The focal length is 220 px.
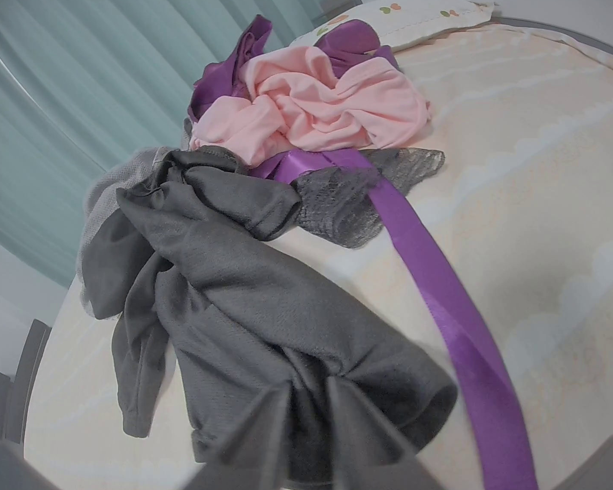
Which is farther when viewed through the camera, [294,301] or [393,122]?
[393,122]

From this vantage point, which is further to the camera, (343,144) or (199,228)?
(343,144)

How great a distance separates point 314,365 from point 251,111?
18.8cm

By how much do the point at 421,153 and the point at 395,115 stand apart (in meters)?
0.036

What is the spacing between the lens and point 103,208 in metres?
0.216

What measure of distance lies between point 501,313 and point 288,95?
200 mm

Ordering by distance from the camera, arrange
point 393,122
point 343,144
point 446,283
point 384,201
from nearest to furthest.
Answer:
point 446,283
point 384,201
point 393,122
point 343,144

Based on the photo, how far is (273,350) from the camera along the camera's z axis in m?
0.093

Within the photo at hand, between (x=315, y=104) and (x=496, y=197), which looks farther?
(x=315, y=104)

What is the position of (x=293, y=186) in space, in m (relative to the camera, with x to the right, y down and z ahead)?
(-0.009, -0.041, 0.153)

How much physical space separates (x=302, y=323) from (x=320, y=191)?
0.086 meters

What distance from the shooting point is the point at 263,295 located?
10.2 cm

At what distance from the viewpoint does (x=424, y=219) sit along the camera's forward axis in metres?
0.105

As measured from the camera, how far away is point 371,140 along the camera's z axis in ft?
0.503

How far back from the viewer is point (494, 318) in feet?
0.213

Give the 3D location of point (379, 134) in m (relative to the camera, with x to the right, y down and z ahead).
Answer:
(0.050, -0.076, 0.142)

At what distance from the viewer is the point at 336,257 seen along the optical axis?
0.119 meters

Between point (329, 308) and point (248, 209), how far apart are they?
0.090 metres

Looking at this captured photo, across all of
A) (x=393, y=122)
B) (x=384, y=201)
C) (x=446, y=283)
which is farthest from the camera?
(x=393, y=122)

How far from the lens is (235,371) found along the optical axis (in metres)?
0.095

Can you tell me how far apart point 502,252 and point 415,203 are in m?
0.051

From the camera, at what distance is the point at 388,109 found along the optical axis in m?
0.139

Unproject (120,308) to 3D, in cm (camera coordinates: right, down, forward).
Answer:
(-17.8, 5.6, 16.7)
